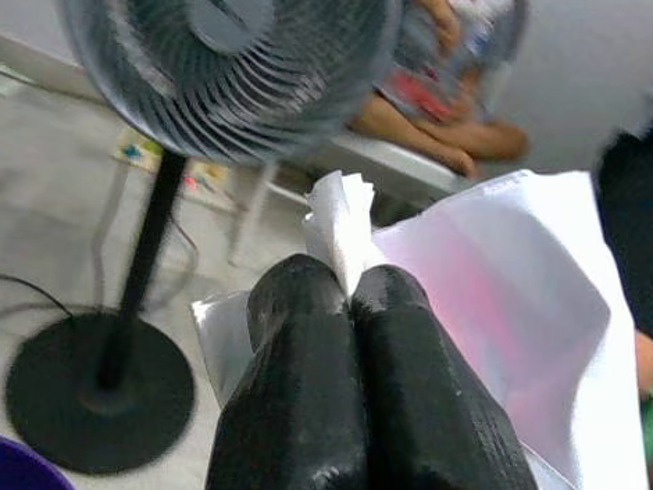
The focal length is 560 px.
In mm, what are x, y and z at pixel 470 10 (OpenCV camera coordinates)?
(269, -442, 1095)

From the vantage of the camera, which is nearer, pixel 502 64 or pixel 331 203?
pixel 331 203

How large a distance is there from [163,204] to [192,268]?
0.52 m

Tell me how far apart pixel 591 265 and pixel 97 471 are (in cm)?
83.1

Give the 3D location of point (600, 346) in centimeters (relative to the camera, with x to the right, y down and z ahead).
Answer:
(5.1, 1.9, 10.9)

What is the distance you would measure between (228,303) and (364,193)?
0.04 meters

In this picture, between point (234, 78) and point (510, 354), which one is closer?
point (510, 354)

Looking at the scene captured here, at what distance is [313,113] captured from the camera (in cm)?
46.4

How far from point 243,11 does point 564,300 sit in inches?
14.70

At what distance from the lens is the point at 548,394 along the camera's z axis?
11.0 cm

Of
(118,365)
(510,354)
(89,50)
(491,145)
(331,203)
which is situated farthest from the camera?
(491,145)

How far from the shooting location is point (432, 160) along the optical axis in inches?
43.17

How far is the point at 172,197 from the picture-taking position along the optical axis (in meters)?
0.65

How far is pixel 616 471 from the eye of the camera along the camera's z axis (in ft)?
0.33

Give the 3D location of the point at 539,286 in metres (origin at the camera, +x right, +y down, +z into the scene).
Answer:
(0.043, 0.009, 0.117)

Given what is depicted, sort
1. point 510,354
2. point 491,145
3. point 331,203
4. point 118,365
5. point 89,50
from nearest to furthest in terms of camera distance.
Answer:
point 331,203 < point 510,354 < point 89,50 < point 118,365 < point 491,145

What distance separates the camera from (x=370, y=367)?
0.222 feet

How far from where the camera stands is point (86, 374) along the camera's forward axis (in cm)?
86.3

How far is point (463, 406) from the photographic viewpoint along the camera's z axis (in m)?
0.06

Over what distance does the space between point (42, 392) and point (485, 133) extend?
87.6cm

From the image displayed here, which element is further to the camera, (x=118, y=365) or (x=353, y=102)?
(x=118, y=365)

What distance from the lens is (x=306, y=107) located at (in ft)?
1.52

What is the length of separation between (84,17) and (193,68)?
3.49 inches
